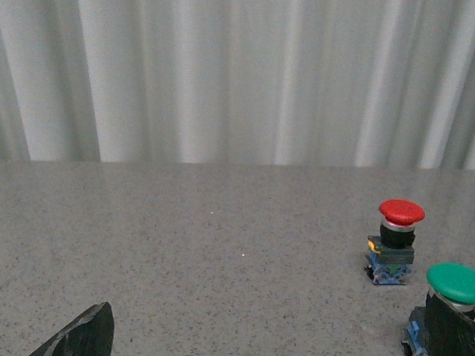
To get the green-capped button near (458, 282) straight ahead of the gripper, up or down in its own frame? Down
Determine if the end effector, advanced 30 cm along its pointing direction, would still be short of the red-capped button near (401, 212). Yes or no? No
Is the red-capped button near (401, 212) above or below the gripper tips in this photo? Above
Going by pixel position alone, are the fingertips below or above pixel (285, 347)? Above
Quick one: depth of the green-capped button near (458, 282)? 24.6 cm
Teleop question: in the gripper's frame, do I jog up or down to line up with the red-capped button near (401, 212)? Down
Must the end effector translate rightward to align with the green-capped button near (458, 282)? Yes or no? Yes
